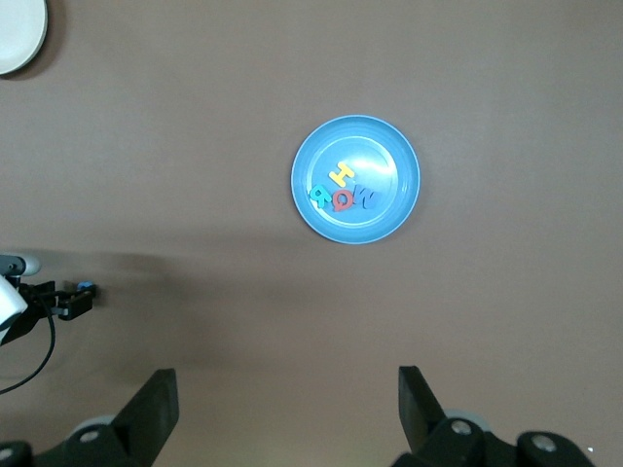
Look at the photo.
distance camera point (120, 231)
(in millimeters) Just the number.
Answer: 643
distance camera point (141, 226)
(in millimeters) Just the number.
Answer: 639
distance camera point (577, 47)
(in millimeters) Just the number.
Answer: 552
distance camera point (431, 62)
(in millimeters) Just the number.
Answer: 571
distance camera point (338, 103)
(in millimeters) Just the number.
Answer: 589
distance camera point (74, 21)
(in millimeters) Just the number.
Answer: 604
